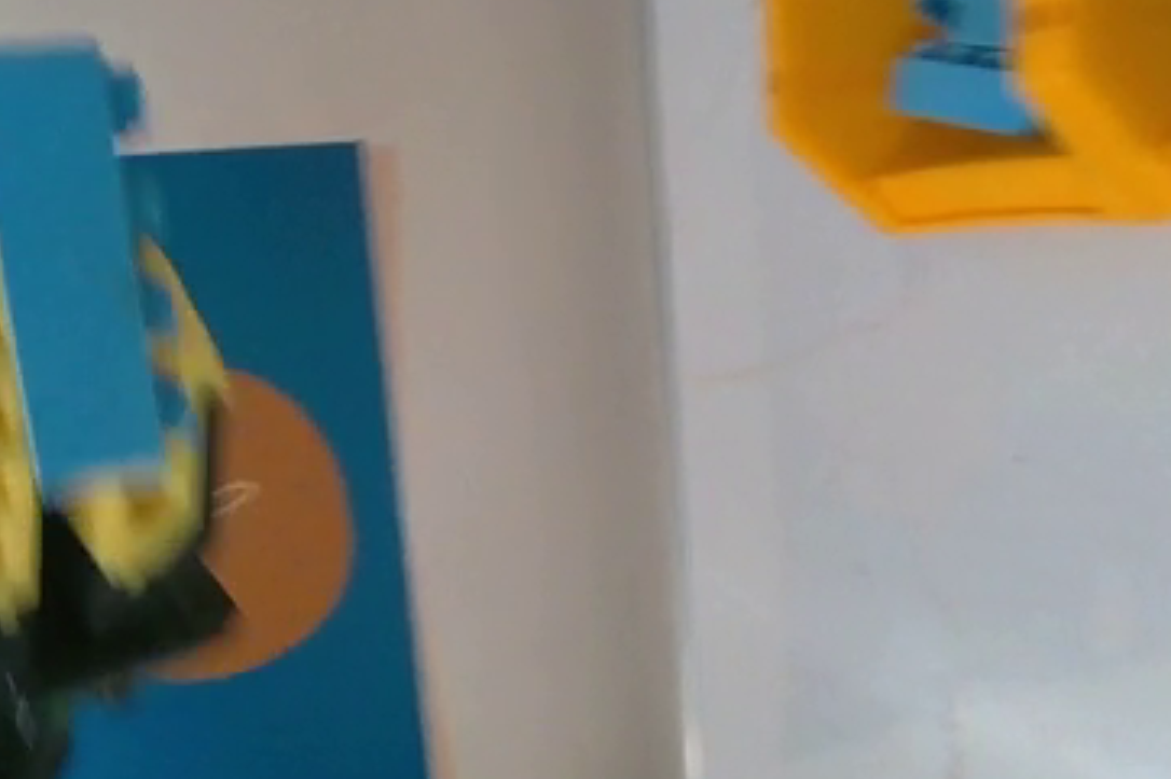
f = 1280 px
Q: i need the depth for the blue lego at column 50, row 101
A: 0.184 meters
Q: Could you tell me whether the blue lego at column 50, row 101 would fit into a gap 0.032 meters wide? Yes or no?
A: yes
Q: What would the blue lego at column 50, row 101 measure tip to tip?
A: 0.064 meters
